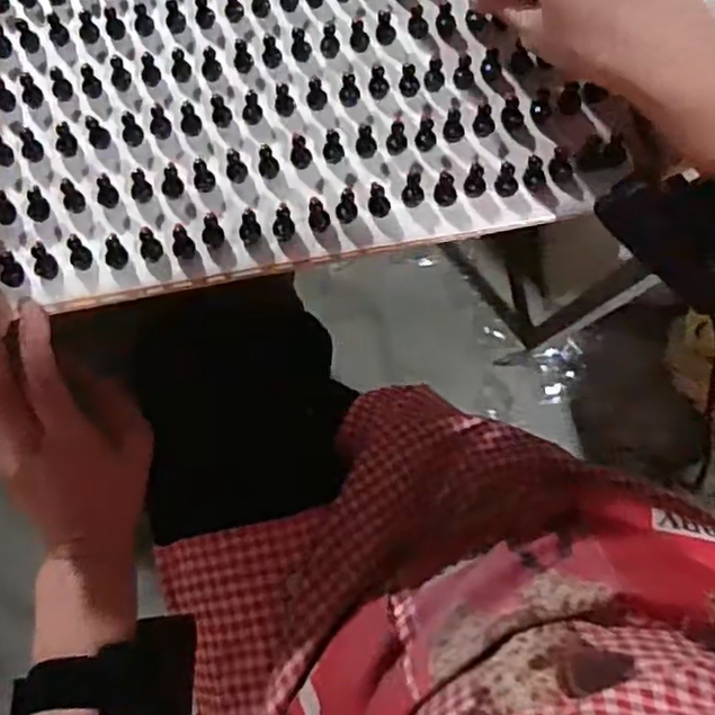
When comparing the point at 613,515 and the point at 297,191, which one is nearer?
the point at 297,191

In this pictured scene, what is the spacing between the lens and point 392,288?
3.834 ft

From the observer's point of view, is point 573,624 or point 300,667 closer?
point 573,624

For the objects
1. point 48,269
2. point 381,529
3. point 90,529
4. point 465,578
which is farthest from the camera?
point 381,529

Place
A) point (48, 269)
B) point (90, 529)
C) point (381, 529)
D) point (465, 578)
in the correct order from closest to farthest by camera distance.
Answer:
point (48, 269), point (90, 529), point (465, 578), point (381, 529)

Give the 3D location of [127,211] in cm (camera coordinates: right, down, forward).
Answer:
(-12.1, -7.8, 36.1)

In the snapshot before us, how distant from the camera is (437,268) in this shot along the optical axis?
1.150 metres

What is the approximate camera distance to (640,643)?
0.387 m

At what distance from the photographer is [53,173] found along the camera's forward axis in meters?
0.360

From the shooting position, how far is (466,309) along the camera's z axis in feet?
3.734

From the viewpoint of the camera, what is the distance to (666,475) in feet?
3.574

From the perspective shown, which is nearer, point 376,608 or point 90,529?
point 90,529

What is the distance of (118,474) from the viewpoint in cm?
39.2

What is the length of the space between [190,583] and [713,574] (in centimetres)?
31.0

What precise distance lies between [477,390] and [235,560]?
0.658 metres

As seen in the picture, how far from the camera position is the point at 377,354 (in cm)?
112.4

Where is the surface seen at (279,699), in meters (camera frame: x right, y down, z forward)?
(-0.049, 0.189, 0.452)

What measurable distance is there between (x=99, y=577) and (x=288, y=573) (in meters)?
0.131

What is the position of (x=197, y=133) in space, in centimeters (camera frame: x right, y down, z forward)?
(-8.8, -12.4, 37.3)

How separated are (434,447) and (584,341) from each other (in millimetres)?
648

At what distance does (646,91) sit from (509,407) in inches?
31.62

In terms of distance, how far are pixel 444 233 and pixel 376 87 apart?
9.1cm

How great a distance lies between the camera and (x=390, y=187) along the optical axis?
378mm
